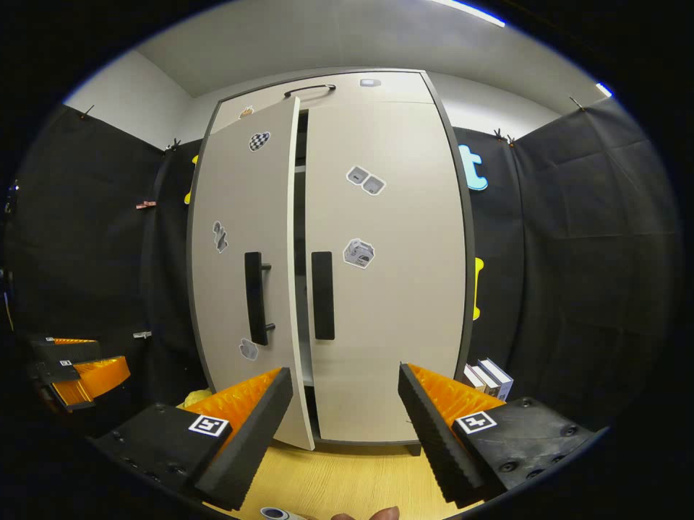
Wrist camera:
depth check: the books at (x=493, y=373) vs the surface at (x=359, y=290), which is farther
the books at (x=493, y=373)

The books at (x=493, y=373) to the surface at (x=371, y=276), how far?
49.0 centimetres

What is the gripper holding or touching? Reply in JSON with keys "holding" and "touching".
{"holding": null, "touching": null}

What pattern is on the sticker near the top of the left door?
It has a black-and-white checkered pattern.

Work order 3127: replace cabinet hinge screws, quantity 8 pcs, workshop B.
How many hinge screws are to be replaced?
8 pcs

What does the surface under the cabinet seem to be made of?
It seems to be made of light-coloured wood or a wood-look material.

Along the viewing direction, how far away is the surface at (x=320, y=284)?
32.4 centimetres

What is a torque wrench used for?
It is used to tighten a bolt or nut to a specific torque.

